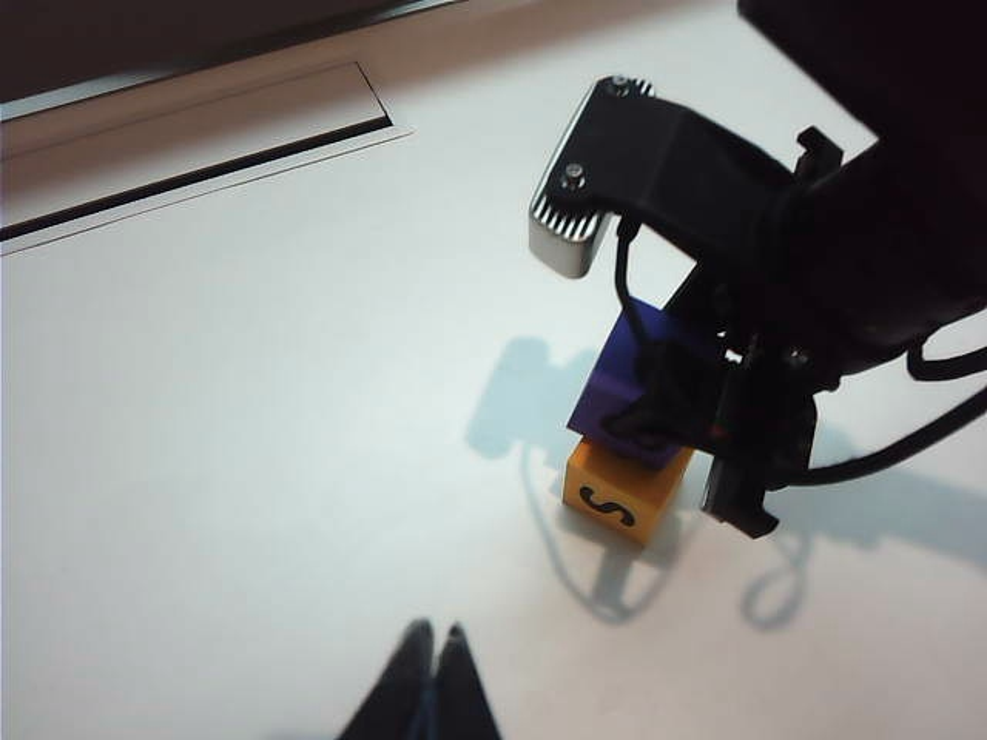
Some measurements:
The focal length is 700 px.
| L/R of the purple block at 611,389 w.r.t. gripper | right |
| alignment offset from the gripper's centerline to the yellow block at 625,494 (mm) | 65 right, 137 down |
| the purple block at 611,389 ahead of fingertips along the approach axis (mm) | 195 |
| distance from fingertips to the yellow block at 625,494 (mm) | 254 |
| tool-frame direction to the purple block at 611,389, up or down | down |
